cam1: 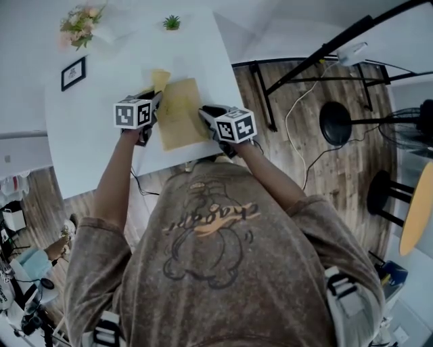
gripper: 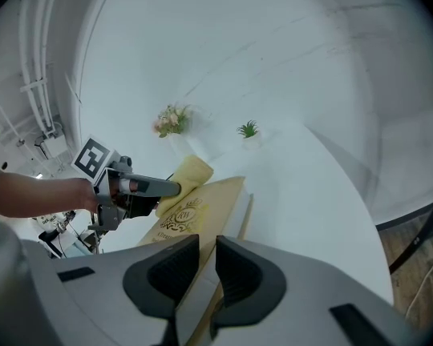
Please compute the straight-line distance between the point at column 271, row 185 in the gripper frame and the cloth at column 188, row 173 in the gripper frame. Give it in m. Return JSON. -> {"value_m": 0.155}
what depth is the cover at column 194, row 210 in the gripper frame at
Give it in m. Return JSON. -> {"value_m": 0.162}
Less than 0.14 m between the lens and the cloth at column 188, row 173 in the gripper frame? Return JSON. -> {"value": false}
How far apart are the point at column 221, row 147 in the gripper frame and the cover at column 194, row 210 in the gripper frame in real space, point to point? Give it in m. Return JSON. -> {"value_m": 0.419}
